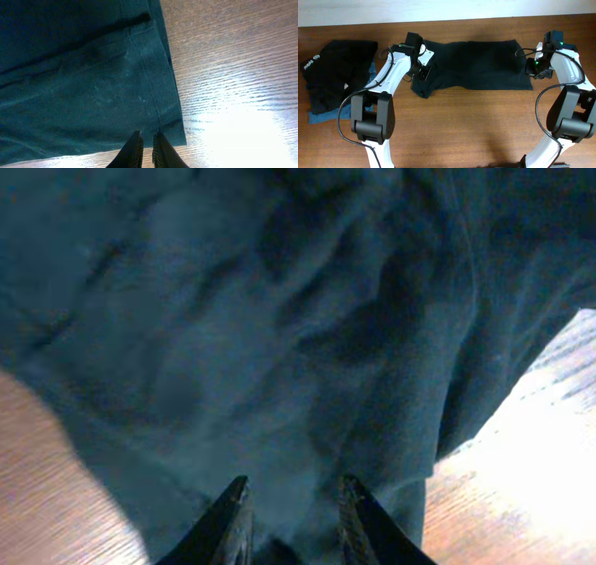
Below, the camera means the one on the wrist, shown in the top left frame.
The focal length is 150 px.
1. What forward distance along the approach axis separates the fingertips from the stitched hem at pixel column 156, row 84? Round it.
About 3 in
